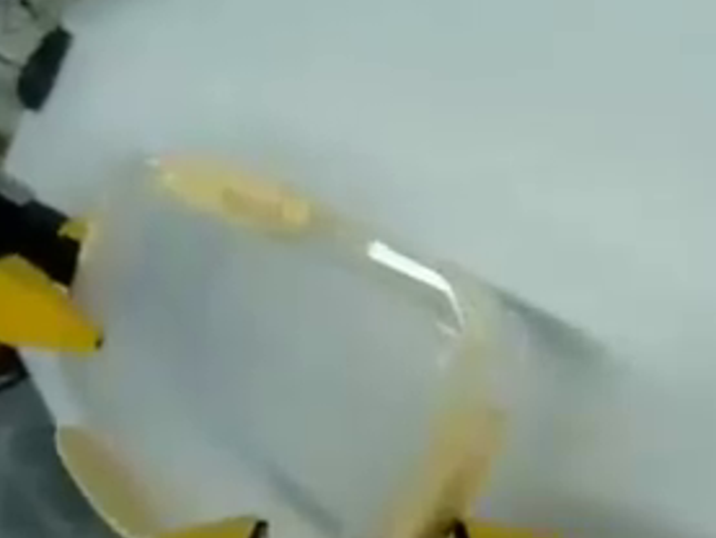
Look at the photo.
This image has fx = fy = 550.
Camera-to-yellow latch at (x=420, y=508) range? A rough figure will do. 112 mm.
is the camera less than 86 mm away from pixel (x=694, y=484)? No.
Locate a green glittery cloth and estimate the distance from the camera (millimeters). Not in view.
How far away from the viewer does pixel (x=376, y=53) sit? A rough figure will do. 236 mm.
